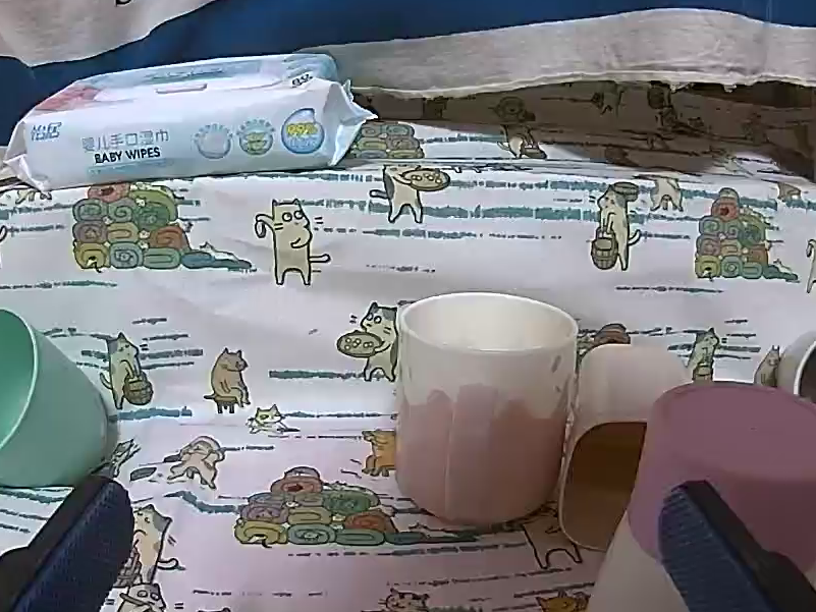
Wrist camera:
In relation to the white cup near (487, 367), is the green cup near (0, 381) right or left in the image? left
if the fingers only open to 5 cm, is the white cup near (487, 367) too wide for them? Yes.
